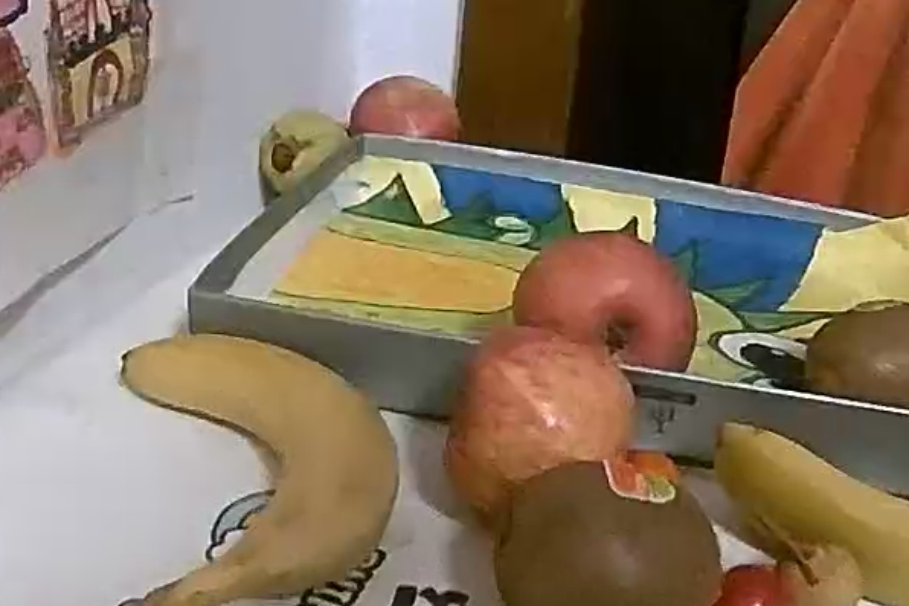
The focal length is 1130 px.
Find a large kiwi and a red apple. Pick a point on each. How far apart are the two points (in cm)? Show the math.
Large kiwi: pixel (607, 564), depth ≈ 29.6 cm
Red apple: pixel (603, 296), depth ≈ 40.4 cm
Difference in the image plane ≈ 7.9 cm
Depth difference = 40.4 - 29.6 = 10.8 cm
Straight-line distance = sqrt(difference in the image plane^2 + depth difference^2) = sqrt(7.9^2 + 10.8^2) = 13.4 cm
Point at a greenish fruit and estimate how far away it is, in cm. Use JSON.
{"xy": [298, 151], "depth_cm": 61.9}
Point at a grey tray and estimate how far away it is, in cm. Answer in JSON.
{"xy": [310, 339], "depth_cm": 42.8}
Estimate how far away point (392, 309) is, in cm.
51.7
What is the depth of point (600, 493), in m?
0.305
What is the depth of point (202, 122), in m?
0.555
